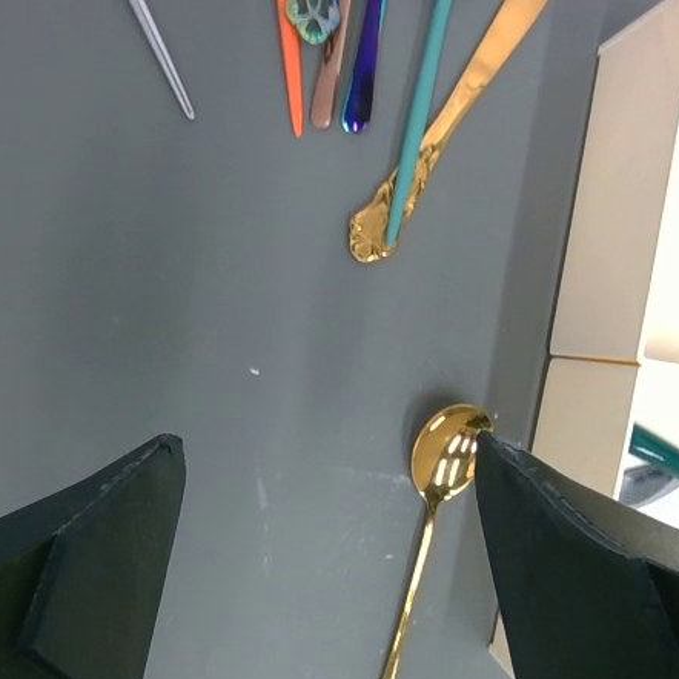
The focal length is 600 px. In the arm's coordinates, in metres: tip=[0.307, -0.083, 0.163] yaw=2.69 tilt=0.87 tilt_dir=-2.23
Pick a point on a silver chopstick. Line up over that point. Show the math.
Silver chopstick: at (166, 62)
Where the gripper would land: (258, 401)
Gap right in the picture ≈ -0.042 m
Gap up in the picture ≈ 0.154 m
Picture right, in the arm's axes = (cos(yaw), sin(yaw)) = (cos(2.69), sin(2.69)) = (-0.900, 0.436)
Picture up, in the arm's axes = (-sin(yaw), cos(yaw)) = (-0.436, -0.900)
Move = gap right × picture right + gap up × picture up = -0.042 × (-0.900, 0.436) + 0.154 × (-0.436, -0.900) = (-0.029, -0.157) m
Goal = tip + move = (0.307, -0.083) + (-0.029, -0.157) = (0.278, -0.240) m
Distance to move = √((-0.029)² + (-0.157)²) = 0.160 m
Already lined up (within 0.02 m)? 0.160 ≥ 0.02, so no
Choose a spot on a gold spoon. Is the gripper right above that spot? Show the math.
Gold spoon: at (443, 457)
Where the gripper would land: (258, 401)
Gap right in the picture ≈ 0.087 m
Gap up in the picture ≈ -0.028 m
Picture right, in the arm's axes = (cos(yaw), sin(yaw)) = (cos(2.69), sin(2.69)) = (-0.900, 0.436)
Picture up, in the arm's axes = (-sin(yaw), cos(yaw)) = (-0.436, -0.900)
Move = gap right × picture right + gap up × picture up = 0.087 × (-0.900, 0.436) + (-0.028) × (-0.436, -0.900) = (-0.066, 0.063) m
Goal = tip + move = (0.307, -0.083) + (-0.066, 0.063) = (0.241, -0.020) m
Distance to move = √((-0.066)² + 0.063²) = 0.091 m
Lined up (within 0.02 m)? 0.091 ≥ 0.02, so no
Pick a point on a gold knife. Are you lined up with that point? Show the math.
Gold knife: at (460, 100)
Where the gripper would land: (258, 401)
Gap right in the picture ≈ 0.101 m
Gap up in the picture ≈ 0.149 m
Picture right, in the arm's axes = (cos(yaw), sin(yaw)) = (cos(2.69), sin(2.69)) = (-0.900, 0.436)
Picture up, in the arm's axes = (-sin(yaw), cos(yaw)) = (-0.436, -0.900)
Move = gap right × picture right + gap up × picture up = 0.101 × (-0.900, 0.436) + 0.149 × (-0.436, -0.900) = (-0.156, -0.090) m
Goal = tip + move = (0.307, -0.083) + (-0.156, -0.090) = (0.151, -0.173) m
Distance to move = √((-0.156)² + (-0.090)²) = 0.180 m
Lined up (within 0.02 m)? 0.180 ≥ 0.02, so no
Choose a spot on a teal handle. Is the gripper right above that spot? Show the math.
Teal handle: at (647, 446)
Where the gripper would land: (258, 401)
Gap right in the picture ≈ 0.205 m
Gap up in the picture ≈ -0.028 m
Picture right, in the arm's axes = (cos(yaw), sin(yaw)) = (cos(2.69), sin(2.69)) = (-0.900, 0.436)
Picture up, in the arm's axes = (-sin(yaw), cos(yaw)) = (-0.436, -0.900)
Move = gap right × picture right + gap up × picture up = 0.205 × (-0.900, 0.436) + (-0.028) × (-0.436, -0.900) = (-0.172, 0.115) m
Goal = tip + move = (0.307, -0.083) + (-0.172, 0.115) = (0.135, 0.032) m
Distance to move = √((-0.172)² + 0.115²) = 0.207 m
Lined up (within 0.02 m)? 0.207 ≥ 0.02, so no
